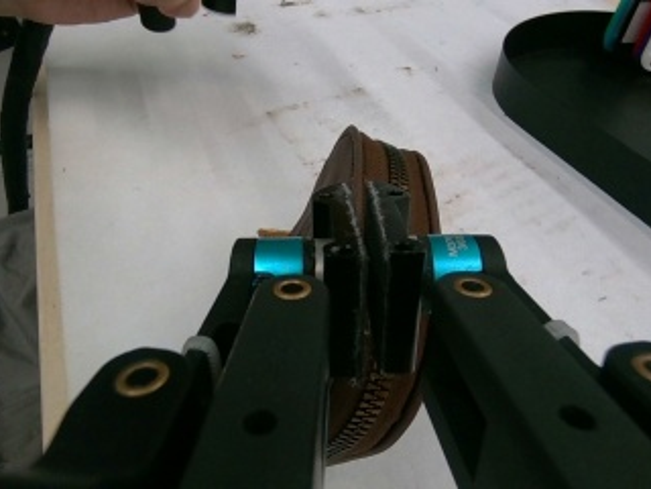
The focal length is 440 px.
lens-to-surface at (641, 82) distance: 32.4 centimeters
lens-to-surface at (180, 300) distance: 20.1 centimeters
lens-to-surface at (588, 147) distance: 24.6 centimeters
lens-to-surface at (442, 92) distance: 31.8 centimeters
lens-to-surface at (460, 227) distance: 22.9 centimeters
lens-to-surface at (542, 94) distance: 26.4 centimeters
